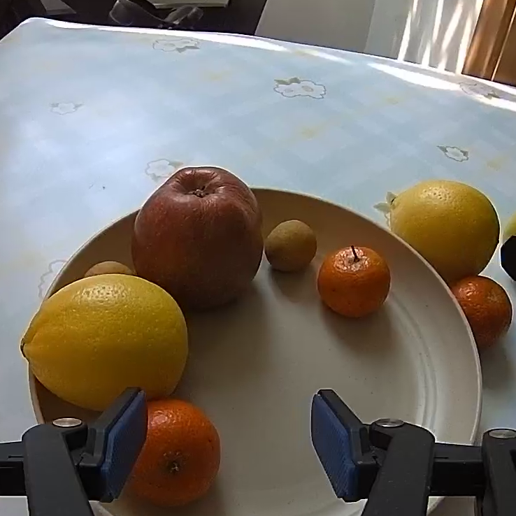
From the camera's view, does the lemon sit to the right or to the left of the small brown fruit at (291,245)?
left
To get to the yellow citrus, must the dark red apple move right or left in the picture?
right
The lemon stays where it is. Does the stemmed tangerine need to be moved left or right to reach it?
left
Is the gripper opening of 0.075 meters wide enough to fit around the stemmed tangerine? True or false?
true
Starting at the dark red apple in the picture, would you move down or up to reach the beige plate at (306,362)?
down
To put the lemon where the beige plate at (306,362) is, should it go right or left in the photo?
right
